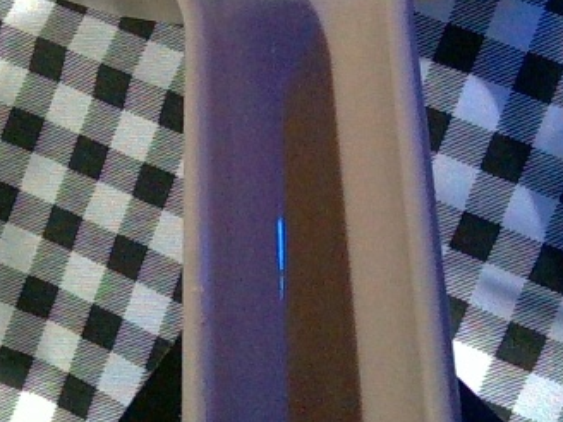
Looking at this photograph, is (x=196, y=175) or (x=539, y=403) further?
(x=539, y=403)

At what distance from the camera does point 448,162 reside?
0.559 ft

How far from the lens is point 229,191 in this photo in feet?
0.269

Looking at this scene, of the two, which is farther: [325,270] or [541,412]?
[541,412]

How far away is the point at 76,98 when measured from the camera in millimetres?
180

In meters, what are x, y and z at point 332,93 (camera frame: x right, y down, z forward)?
(0.007, -0.016, 0.094)

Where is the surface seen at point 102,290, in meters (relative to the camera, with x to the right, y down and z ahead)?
(-0.048, 0.021, 0.182)

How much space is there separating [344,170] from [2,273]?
13.0 centimetres

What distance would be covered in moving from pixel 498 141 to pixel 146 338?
10.2 centimetres

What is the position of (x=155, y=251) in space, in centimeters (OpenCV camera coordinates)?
(-3.3, 1.1, 17.9)

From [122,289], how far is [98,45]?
0.214 ft

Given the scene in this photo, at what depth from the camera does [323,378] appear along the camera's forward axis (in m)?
0.085

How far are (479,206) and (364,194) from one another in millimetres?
92

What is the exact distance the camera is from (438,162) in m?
0.171

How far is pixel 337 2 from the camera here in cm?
9.6

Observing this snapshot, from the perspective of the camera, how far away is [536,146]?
0.552ft

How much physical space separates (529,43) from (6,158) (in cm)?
13.9

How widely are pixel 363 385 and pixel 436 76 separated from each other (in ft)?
0.354

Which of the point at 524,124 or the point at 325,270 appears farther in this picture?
the point at 524,124

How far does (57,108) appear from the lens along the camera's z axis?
18.1 cm

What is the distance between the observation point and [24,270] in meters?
0.185
